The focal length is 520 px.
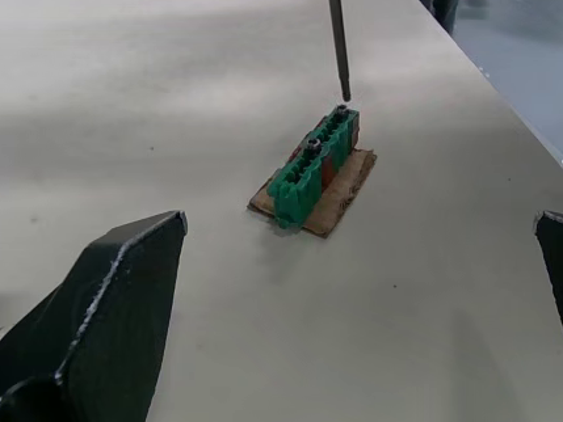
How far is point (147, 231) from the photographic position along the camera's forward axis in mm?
86

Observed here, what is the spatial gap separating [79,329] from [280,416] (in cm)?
6.6

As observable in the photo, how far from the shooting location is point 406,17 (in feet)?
0.827

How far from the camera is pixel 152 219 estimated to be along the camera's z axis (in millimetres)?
95

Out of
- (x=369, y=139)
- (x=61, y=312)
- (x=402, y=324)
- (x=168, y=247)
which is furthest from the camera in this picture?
(x=369, y=139)

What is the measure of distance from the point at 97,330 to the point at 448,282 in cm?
9.9

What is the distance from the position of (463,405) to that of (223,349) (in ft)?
0.189

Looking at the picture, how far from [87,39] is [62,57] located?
0.054 ft

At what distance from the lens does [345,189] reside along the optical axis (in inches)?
6.32

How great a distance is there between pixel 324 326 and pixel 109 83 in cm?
14.4

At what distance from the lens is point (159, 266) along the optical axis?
89 mm

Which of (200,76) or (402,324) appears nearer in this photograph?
(402,324)

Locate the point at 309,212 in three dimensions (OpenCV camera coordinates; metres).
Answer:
(0.008, 0.001, 0.156)

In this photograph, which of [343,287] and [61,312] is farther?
[343,287]

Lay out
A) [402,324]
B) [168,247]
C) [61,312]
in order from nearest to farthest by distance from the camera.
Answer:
[61,312] → [168,247] → [402,324]

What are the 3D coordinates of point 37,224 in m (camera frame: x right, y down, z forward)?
(-0.074, 0.004, 0.161)

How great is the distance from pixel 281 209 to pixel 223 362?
0.046 meters

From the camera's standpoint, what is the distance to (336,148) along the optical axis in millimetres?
161

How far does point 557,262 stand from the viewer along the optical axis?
0.092 m

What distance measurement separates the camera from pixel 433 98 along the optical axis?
200 mm

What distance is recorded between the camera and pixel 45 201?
16.8 centimetres

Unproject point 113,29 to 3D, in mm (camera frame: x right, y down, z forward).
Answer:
(-80, -87, 249)

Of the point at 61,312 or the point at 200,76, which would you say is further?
the point at 200,76
